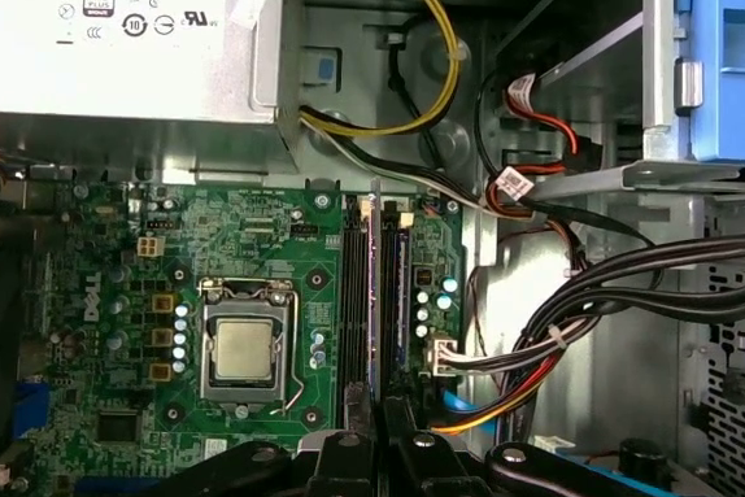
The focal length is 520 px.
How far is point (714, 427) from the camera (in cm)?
29.4
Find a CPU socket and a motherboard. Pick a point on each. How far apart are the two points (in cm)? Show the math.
CPU socket: pixel (247, 314), depth ≈ 27.7 cm
Motherboard: pixel (188, 304), depth ≈ 28.0 cm
Offset across the image ≈ 3.3 cm
Depth offset = 28.0 - 27.7 = 0.3 cm
Distance = √(offset across the image² + depth offset²) = √(3.3² + 0.3²) = 3.3 cm
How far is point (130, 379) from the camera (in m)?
0.278
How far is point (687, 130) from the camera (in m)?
0.148
